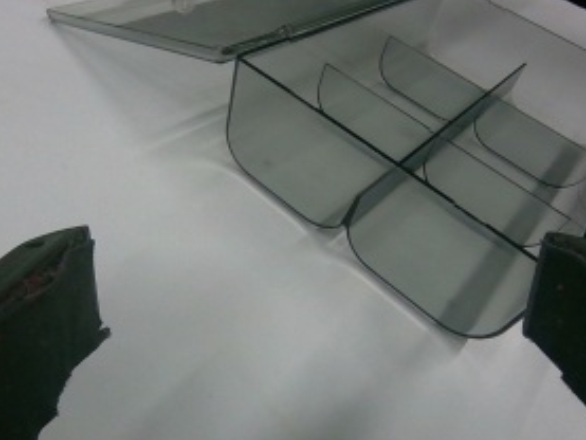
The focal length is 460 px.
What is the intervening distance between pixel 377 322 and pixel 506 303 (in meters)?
0.039

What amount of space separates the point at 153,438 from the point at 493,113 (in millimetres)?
247

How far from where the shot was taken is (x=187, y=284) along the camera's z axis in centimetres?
14.5

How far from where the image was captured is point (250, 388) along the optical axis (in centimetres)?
12.7

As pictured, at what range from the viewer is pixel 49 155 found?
16.7cm

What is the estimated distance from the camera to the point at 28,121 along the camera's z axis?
0.575 ft

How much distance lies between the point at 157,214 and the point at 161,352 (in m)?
0.052

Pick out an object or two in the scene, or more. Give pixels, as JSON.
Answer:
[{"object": "box", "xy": [413, 147]}]

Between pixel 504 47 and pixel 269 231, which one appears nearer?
pixel 269 231

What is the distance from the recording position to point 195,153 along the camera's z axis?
187 millimetres

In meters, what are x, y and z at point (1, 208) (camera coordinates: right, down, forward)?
(-0.096, -0.004, 0.146)

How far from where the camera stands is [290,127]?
15.6 centimetres

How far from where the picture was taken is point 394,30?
24.6 centimetres

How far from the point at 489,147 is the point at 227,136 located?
0.142m

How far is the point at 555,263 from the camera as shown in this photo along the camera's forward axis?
0.084 meters

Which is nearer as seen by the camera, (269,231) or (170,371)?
(170,371)

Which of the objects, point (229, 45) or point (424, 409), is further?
point (229, 45)

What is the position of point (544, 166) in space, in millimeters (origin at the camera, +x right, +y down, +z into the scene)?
(130, -28, 245)
